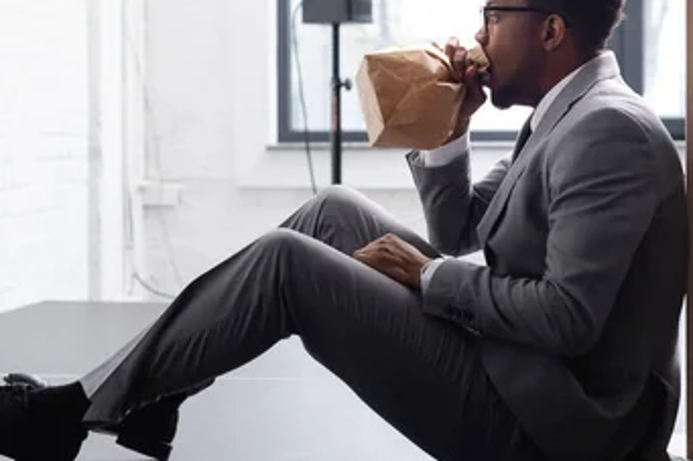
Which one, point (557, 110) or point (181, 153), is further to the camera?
point (181, 153)

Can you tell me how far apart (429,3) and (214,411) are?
3.53 m

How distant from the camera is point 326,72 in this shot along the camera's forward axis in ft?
22.9

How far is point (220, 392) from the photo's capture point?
13.1 ft

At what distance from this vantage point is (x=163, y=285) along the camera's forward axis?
701 centimetres

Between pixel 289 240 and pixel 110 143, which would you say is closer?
pixel 289 240

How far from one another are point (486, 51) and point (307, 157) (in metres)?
4.07

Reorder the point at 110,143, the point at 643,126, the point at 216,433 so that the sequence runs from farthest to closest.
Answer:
the point at 110,143 > the point at 216,433 > the point at 643,126

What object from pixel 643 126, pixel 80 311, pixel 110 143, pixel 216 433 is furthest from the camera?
pixel 110 143

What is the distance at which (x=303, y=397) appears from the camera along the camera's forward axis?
3.92m

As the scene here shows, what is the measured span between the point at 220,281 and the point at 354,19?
3502 mm

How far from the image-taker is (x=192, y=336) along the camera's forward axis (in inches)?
105

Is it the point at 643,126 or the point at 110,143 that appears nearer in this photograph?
the point at 643,126

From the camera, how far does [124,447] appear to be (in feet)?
10.6

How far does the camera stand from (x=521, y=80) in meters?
2.82

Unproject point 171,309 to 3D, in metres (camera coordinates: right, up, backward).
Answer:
(-0.27, -0.12, -2.70)

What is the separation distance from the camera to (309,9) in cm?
607

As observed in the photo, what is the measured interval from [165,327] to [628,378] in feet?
2.40

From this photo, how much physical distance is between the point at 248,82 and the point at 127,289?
971 mm

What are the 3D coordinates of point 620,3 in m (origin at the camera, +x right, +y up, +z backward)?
(0.46, 0.38, -2.82)

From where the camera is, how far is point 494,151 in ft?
22.0

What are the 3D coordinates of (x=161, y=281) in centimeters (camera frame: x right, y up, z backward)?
(-75, -21, -701)

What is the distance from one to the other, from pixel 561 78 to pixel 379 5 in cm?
423
